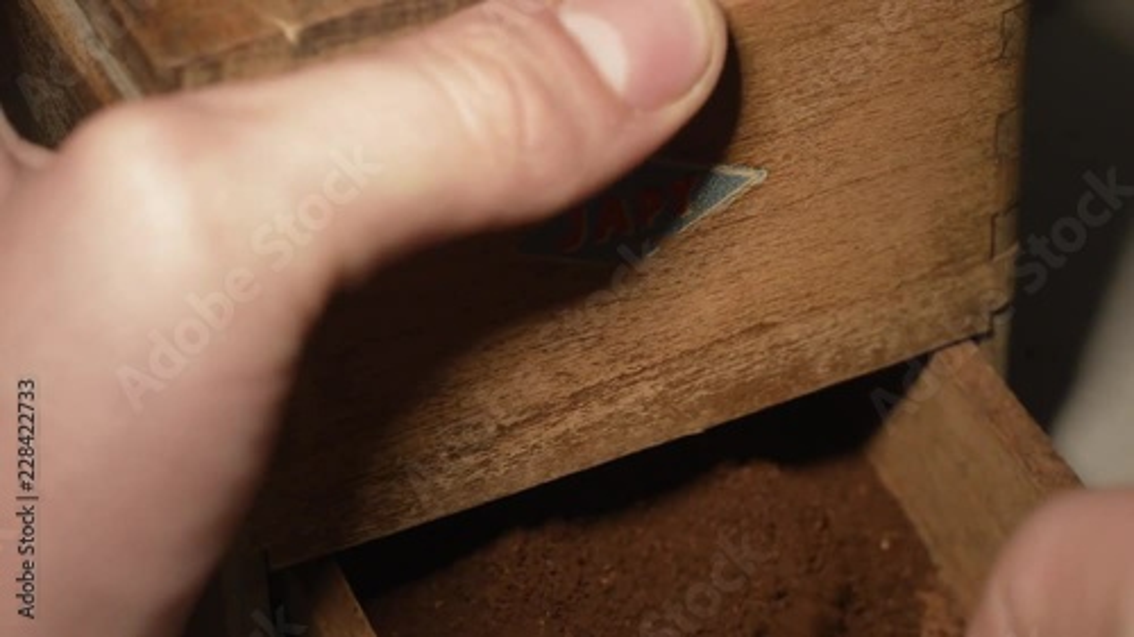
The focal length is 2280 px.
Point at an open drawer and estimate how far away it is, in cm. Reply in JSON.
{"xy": [815, 445], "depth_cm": 28.7}
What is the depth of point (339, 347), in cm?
21.9
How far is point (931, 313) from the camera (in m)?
0.25
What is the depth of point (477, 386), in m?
0.23
